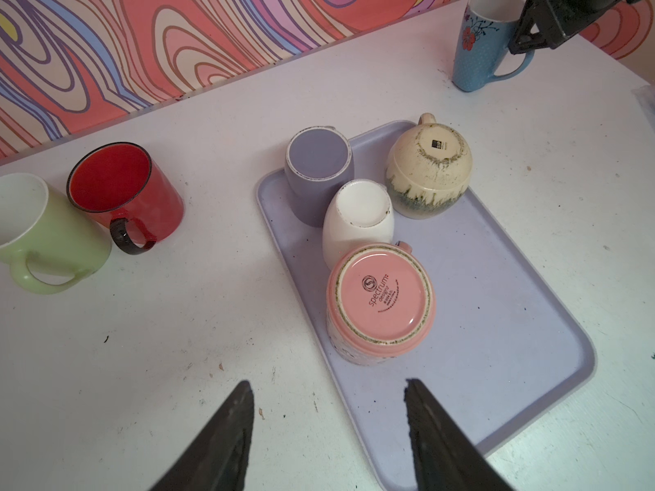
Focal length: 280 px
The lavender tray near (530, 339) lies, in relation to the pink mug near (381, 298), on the right side of it in the image.
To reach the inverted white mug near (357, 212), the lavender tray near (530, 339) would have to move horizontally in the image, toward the left.
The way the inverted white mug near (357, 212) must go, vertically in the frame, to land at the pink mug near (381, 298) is down.
